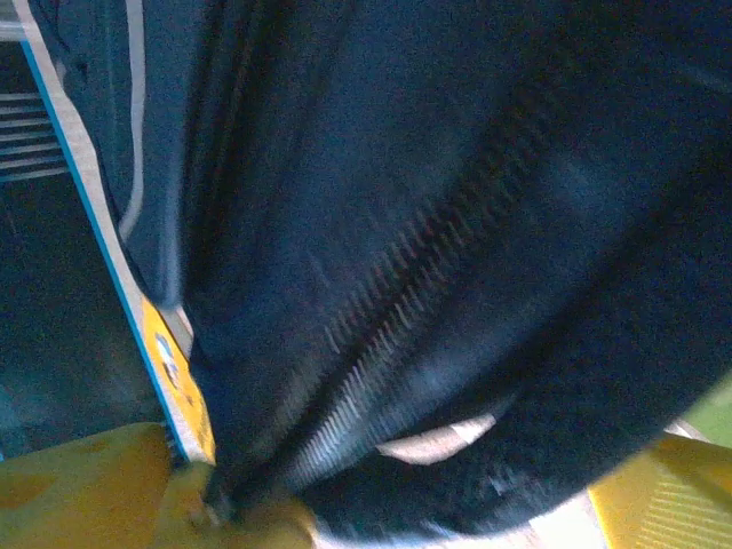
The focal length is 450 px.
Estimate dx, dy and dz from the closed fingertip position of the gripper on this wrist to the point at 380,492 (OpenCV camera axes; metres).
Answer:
(0.001, 0.008, -0.004)

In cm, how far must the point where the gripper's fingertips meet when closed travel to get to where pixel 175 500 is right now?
5.8

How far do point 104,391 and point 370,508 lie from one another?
2.440 feet

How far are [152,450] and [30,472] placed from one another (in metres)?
0.021

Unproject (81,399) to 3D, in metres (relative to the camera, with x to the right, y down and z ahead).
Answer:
(-0.436, 0.184, 0.676)

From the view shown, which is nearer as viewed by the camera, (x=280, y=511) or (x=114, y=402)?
(x=280, y=511)

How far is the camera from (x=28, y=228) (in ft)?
2.108

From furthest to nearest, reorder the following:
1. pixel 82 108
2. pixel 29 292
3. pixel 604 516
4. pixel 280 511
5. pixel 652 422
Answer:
pixel 29 292
pixel 82 108
pixel 280 511
pixel 604 516
pixel 652 422

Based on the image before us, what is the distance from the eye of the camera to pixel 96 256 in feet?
2.289

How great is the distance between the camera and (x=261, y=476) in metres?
0.111

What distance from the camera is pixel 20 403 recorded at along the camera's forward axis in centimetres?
62.7

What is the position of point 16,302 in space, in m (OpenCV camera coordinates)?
(-0.500, 0.033, 0.631)

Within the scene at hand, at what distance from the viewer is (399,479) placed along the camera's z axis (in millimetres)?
87

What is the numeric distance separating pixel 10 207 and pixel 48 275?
0.105 m

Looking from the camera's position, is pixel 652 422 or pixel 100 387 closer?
pixel 652 422

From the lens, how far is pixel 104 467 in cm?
7.4

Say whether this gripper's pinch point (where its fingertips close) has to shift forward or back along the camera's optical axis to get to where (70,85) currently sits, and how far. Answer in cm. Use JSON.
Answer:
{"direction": "forward", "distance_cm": 16.3}

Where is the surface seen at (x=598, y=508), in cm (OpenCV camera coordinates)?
(4.6, 4.6, 8.9)

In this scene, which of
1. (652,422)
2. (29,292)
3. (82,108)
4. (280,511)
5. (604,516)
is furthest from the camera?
(29,292)

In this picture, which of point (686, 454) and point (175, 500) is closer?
point (686, 454)

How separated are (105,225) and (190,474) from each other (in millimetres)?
588

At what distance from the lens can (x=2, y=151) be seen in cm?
62.8

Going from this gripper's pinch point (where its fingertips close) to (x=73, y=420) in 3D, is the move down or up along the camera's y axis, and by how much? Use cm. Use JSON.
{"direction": "down", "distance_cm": 17.8}

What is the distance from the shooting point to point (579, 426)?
6.7cm

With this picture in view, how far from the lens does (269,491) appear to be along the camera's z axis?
0.361ft

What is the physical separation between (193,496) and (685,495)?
0.352 ft

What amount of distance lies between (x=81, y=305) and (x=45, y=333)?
60 millimetres
